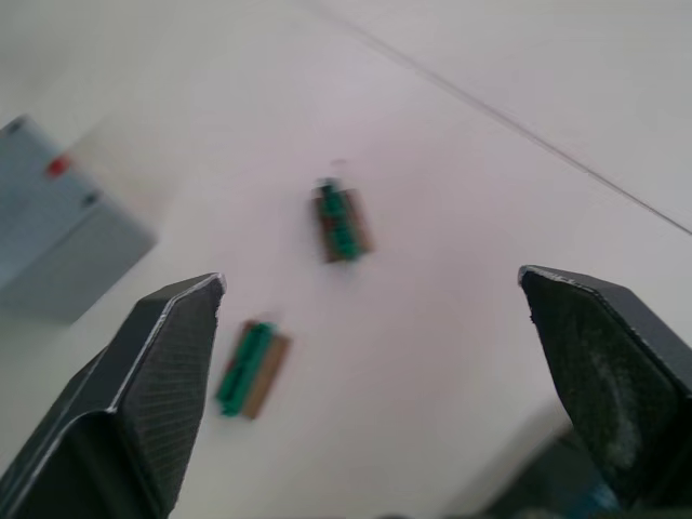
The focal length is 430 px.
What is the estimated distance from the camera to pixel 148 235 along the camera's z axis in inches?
8.75

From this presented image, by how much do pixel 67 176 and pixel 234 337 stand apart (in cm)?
10.6

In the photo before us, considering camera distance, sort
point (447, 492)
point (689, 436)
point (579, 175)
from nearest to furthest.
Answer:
point (689, 436)
point (447, 492)
point (579, 175)

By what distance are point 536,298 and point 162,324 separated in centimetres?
7.6

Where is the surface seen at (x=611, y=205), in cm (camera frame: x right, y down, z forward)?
(13.2, -2.5, 20.8)

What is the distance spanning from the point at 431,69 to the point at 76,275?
0.724ft

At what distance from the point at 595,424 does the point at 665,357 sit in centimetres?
1.9

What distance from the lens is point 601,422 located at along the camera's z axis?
7.1 cm

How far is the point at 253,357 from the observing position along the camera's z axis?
0.195 m

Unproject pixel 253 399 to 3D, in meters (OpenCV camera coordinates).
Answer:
(-0.040, 0.063, 0.187)

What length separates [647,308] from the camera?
72mm

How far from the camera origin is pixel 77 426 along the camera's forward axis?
5.5cm

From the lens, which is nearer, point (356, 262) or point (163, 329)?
point (163, 329)

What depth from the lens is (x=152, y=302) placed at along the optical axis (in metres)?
0.075

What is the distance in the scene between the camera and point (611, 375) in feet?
0.225

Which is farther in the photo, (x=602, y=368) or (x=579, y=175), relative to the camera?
(x=579, y=175)

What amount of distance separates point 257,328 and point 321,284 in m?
0.036

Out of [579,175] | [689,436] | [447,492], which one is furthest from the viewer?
[579,175]

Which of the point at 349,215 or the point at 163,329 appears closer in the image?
the point at 163,329

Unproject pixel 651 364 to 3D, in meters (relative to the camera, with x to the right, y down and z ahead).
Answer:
(0.045, 0.016, 0.061)

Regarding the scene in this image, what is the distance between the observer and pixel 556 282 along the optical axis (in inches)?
3.37

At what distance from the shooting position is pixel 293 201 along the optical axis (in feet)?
0.738

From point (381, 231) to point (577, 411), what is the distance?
14.4cm
